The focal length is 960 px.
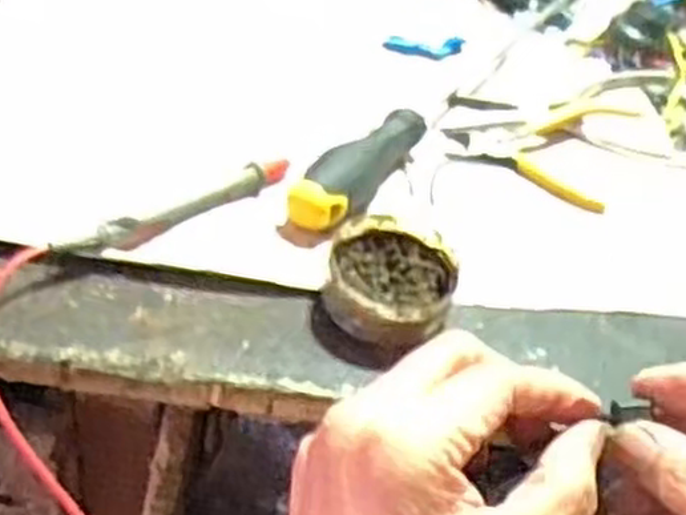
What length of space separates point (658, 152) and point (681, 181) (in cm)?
2.9

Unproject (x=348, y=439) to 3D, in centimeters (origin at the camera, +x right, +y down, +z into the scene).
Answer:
(0.2, 5.6, 29.8)

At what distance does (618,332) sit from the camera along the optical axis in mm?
420

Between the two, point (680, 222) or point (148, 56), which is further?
point (148, 56)

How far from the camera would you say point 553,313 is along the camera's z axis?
42.6 centimetres

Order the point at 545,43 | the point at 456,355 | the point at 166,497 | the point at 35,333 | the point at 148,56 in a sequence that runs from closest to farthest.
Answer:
the point at 456,355 < the point at 35,333 < the point at 166,497 < the point at 148,56 < the point at 545,43

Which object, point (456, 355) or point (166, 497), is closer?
point (456, 355)

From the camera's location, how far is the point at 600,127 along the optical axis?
1.721ft

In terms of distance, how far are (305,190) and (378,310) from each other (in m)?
0.075

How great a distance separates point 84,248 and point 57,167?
0.265 feet

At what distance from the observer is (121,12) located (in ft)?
1.856

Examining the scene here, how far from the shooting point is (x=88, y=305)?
0.388 metres

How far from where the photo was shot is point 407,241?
419 millimetres

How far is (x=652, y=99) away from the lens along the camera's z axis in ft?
1.851

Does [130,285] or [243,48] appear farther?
[243,48]

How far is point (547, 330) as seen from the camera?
0.417 m

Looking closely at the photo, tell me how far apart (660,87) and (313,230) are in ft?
0.855

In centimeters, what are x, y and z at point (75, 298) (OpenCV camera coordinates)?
(-10.9, 1.7, 39.1)

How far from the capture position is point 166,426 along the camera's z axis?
0.449 m

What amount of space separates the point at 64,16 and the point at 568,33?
1.006 ft

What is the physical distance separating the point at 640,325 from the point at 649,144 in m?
0.141

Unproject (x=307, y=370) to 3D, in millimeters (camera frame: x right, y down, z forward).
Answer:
(-14, 44, 376)

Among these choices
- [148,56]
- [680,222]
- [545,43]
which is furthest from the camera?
[545,43]
